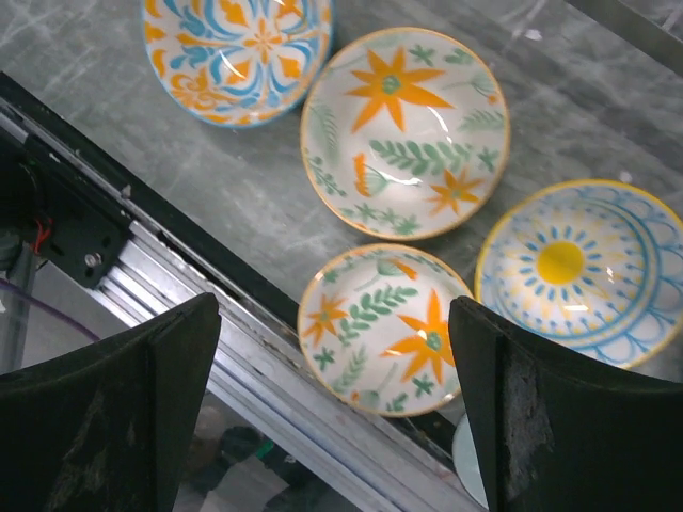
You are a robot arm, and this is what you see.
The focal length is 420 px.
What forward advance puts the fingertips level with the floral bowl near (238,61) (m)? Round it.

0.21

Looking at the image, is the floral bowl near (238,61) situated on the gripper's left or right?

left

